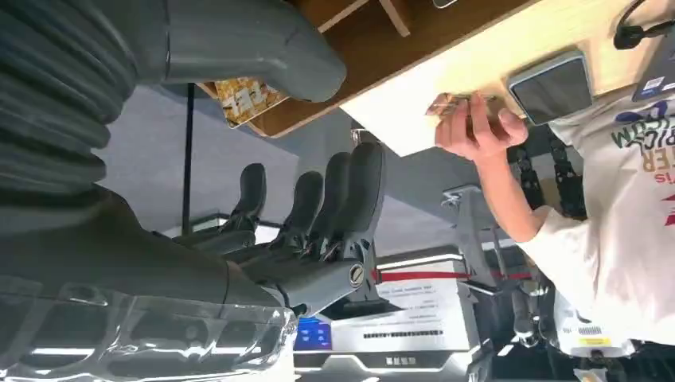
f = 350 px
Camera distance of the spot at pixel (x=428, y=341), in cm?
566.3 cm

Which one is farther, camera-wise: the spot at pixel (x=541, y=235) or the spot at pixel (x=528, y=118)?
The spot at pixel (x=541, y=235)

Please tell me the depth of the spot at pixel (x=420, y=338) as seen from the camera. [cm]
572.2 cm

100 cm: is the spot at pixel (x=387, y=126) farther than that from the camera? Answer yes or no.
No

How far does the camera sit from the spot at pixel (x=515, y=226), in cm?
67.6 cm

